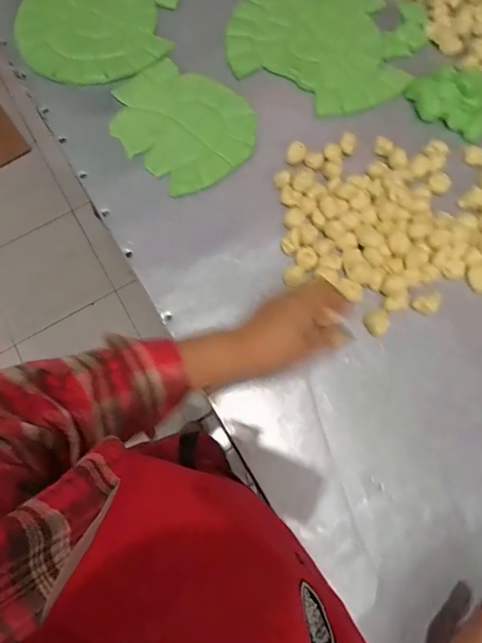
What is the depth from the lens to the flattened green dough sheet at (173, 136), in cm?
67.3
